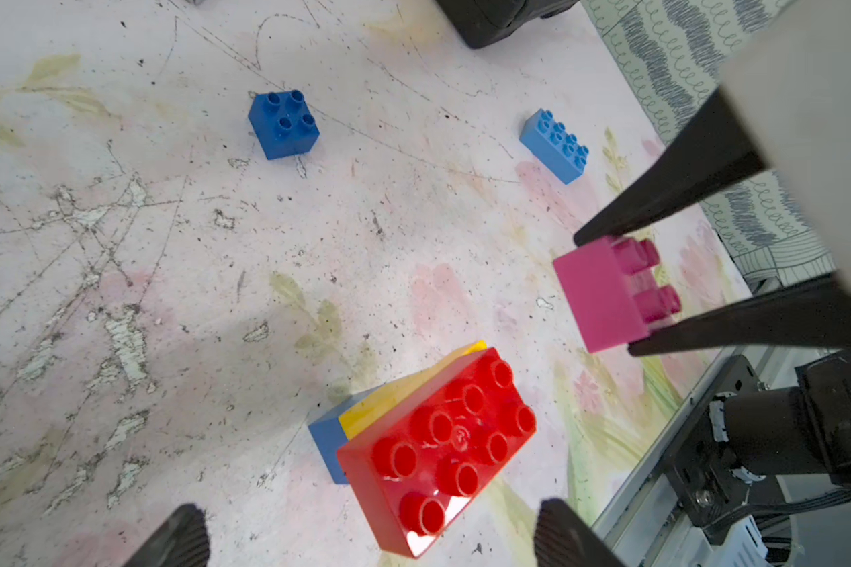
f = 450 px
Which is the far one, the dark blue square brick located at x=284, y=125 or the pink square lego brick located at x=616, y=298?
=> the dark blue square brick
Quick check: width of the dark blue square brick located at x=284, y=125 (inches)?
=> roughly 1.4 in
